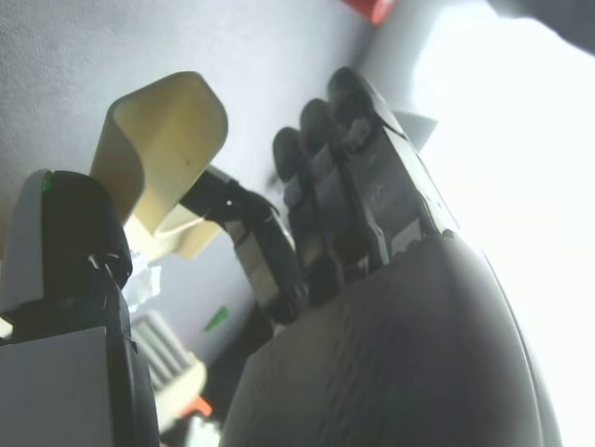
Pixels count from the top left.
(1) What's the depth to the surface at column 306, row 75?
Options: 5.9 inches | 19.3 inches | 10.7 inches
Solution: 10.7 inches
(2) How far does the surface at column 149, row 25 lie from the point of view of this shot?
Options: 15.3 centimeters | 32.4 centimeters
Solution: 15.3 centimeters
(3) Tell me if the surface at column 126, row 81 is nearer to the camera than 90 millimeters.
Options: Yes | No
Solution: No
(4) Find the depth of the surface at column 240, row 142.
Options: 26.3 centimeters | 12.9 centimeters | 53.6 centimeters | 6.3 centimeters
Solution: 26.3 centimeters
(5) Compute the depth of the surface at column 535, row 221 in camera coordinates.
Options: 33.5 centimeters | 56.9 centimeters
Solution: 33.5 centimeters
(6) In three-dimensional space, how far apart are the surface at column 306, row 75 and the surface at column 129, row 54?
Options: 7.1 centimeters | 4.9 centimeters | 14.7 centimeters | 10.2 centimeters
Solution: 14.7 centimeters
